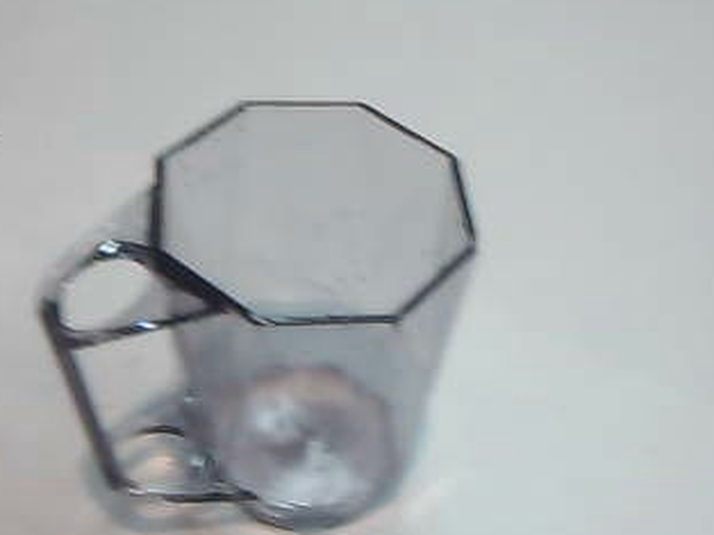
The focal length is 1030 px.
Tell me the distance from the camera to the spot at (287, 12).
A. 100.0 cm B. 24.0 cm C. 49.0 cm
C.
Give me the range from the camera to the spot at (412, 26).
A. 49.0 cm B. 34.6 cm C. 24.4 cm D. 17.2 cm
A.
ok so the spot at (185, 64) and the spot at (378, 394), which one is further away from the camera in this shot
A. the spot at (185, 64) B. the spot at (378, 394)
A.
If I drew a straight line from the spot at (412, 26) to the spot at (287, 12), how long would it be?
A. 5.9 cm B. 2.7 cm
A.
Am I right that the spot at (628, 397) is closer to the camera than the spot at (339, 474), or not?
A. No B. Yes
A.
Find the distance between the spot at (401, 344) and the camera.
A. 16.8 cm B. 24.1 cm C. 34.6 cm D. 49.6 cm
B.
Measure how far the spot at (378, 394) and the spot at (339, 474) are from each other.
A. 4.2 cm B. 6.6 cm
A.
